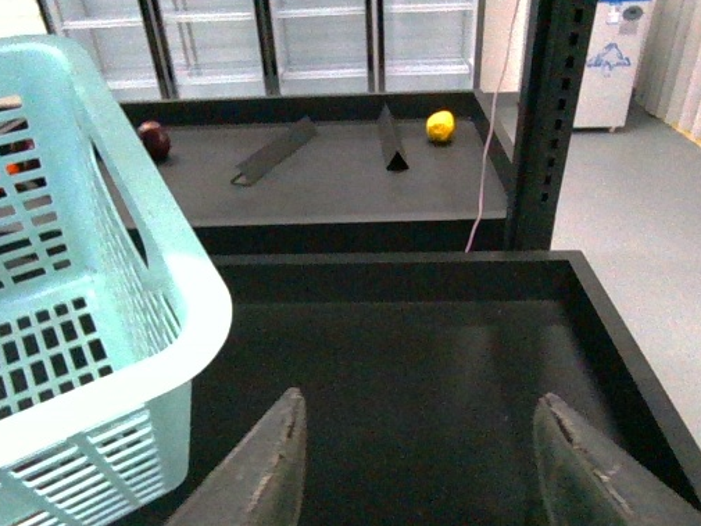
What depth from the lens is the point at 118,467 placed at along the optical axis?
0.262m

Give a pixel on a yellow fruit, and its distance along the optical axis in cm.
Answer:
[443, 125], 127.5 cm

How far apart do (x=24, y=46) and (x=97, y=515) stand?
0.899 ft

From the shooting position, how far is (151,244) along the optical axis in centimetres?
24.6

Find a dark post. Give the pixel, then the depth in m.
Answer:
[554,86], 0.669 m

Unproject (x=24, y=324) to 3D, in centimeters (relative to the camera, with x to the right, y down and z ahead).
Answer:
(-24.9, 4.7, 42.9)

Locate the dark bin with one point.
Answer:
(596, 294)

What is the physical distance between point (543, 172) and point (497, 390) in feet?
0.974

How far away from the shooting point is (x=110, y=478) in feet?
0.876

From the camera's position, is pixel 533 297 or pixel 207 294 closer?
pixel 207 294

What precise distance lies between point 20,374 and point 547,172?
0.632 metres

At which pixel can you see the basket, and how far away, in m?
(54,294), 0.432 m

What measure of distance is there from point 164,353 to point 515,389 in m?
0.530

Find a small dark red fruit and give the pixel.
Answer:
[154,139]

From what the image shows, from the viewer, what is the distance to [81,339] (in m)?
0.419

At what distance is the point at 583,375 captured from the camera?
2.167 ft

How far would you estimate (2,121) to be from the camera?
352 mm

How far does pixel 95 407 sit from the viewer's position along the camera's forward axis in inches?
7.34

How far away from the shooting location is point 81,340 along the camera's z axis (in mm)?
417

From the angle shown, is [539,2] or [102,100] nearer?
[102,100]

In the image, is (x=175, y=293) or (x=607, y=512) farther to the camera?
(x=175, y=293)

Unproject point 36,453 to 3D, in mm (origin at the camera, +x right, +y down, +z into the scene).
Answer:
(-100, 61, 177)
